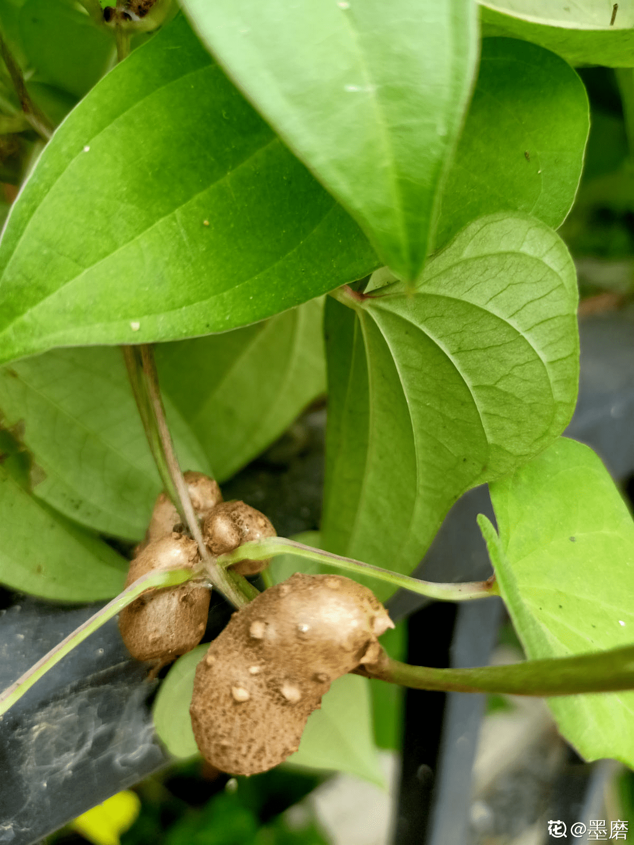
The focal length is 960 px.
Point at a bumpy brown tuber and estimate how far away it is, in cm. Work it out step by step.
Location: (281, 667)
Edges: (203, 754), (357, 583)
Apparent span = sqrt((357 - 203)**2 + (754 - 583)**2) = 230 px
Physical span ~ 2.7 cm
Distance from the camera = focal length * physical span / apparent span = 960 * 2.7 / 230 = 11.3 cm
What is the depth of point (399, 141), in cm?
8.9
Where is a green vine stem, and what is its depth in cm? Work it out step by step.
Location: (361, 570)
Edges: (222, 554), (498, 595)
Apparent span = sqrt((498 - 222)**2 + (595 - 554)**2) = 279 px
Physical span ~ 3.5 cm
Distance from the camera = focal length * physical span / apparent span = 960 * 3.5 / 279 = 12.0 cm
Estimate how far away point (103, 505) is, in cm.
14.6
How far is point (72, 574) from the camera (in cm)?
14.0
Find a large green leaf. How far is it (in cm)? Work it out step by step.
Location: (446, 387)
Edges: (338, 553), (548, 228)
Apparent span = sqrt((548 - 338)**2 + (553 - 228)**2) = 387 px
Physical span ~ 5.2 cm
Distance from the camera = focal length * physical span / apparent span = 960 * 5.2 / 387 = 12.9 cm
